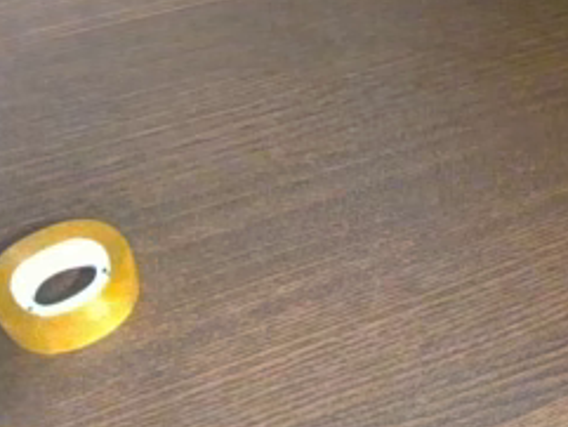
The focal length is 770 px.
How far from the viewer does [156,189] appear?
1.254ft

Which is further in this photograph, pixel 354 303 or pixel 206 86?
pixel 206 86

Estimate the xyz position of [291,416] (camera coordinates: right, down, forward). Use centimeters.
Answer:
(0.4, 8.5, 32.9)

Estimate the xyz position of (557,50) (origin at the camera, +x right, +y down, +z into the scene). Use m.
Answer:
(0.164, -0.098, 0.437)

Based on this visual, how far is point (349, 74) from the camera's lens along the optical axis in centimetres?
42.3

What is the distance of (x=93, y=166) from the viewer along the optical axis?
38.8 centimetres

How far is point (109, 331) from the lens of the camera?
0.346m

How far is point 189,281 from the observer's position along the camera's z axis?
0.359m

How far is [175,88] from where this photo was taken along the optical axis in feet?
1.358

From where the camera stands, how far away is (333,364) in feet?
1.116

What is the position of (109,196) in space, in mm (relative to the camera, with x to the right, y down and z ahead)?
(-80, -8, 380)

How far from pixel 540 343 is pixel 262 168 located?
0.160 metres

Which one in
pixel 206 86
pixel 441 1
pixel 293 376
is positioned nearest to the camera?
pixel 293 376

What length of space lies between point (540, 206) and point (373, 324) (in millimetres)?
112

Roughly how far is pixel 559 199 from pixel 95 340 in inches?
9.24

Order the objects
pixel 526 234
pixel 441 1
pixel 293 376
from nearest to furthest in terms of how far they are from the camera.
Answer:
pixel 293 376 → pixel 526 234 → pixel 441 1

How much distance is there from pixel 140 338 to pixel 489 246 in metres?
0.168

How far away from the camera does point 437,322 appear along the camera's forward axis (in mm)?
350

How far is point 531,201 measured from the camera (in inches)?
15.11

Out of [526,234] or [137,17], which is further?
[137,17]

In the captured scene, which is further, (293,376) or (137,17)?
(137,17)

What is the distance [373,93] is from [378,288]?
0.117 metres

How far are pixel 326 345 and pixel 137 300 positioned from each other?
0.086m
